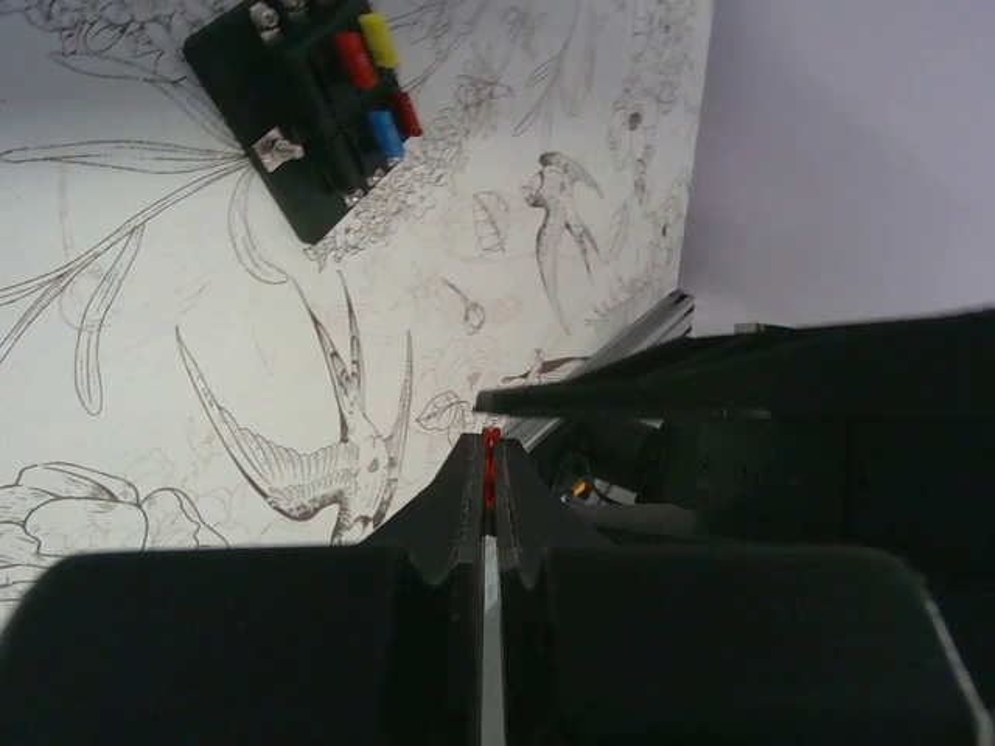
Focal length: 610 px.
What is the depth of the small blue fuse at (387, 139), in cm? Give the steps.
Physical span ~ 2.1 cm
Edge pixels: (376, 110), (397, 161)
Span in the image = sqrt((397 - 376)**2 + (161 - 110)**2) = 55 px
Distance from the camera = focal length * physical span / span in the image = 610 * 2.1 / 55 = 23.3 cm
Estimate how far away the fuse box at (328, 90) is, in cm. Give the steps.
Physical span ~ 6.9 cm
Edge pixels: (242, 145), (396, 48)
Span in the image = sqrt((396 - 242)**2 + (145 - 48)**2) = 182 px
Distance from the camera = focal length * physical span / span in the image = 610 * 6.9 / 182 = 23.1 cm
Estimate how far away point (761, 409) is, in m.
0.134
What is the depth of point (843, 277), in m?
0.650
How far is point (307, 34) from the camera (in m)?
0.213
